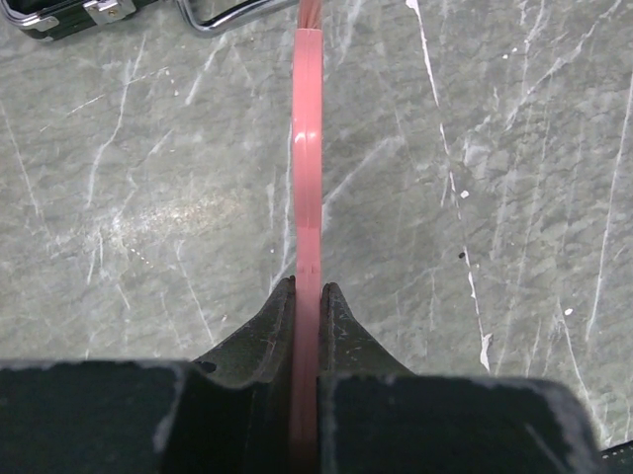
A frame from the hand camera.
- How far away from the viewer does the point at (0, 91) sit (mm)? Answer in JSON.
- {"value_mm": 304}
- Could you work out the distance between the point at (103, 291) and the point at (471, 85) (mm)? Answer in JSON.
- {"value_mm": 331}
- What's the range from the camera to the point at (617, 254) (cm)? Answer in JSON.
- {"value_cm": 37}
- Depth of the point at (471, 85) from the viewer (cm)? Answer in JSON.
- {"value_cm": 35}
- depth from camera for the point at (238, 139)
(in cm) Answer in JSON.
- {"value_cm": 33}
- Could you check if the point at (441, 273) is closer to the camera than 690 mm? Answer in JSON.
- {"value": true}
